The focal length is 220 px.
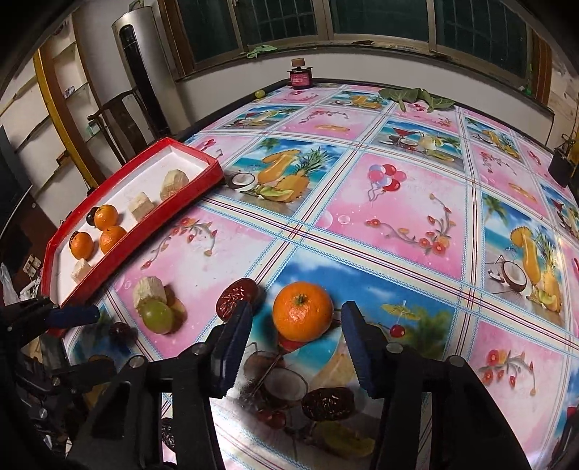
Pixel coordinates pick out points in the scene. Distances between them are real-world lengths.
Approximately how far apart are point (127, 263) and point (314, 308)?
0.203 meters

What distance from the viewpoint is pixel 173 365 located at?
0.067m

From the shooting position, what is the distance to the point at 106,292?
16.9cm

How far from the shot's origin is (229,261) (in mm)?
170

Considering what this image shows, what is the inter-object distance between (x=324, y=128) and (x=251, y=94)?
0.388m

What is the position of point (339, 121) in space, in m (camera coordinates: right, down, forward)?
(0.069, -0.201, 0.305)

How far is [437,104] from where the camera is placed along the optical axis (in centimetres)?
32.7

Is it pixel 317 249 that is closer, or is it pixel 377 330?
pixel 377 330

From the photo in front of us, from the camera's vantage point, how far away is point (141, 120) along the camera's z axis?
1.254 metres

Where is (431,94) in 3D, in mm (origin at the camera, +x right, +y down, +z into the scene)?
(371, -422, 411)

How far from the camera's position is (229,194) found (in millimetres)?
224

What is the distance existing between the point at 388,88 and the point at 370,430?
0.655 meters

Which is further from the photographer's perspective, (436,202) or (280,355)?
(436,202)

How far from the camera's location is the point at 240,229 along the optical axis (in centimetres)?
18.9

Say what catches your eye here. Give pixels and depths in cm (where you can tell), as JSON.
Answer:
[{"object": "red date", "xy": [235, 297]}, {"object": "table", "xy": [398, 202], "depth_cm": 18.2}, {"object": "orange", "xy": [302, 311], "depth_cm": 11.1}]

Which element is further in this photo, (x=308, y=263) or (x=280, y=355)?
(x=308, y=263)

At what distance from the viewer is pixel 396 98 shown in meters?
0.367

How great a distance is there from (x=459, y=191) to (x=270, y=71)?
148.7cm
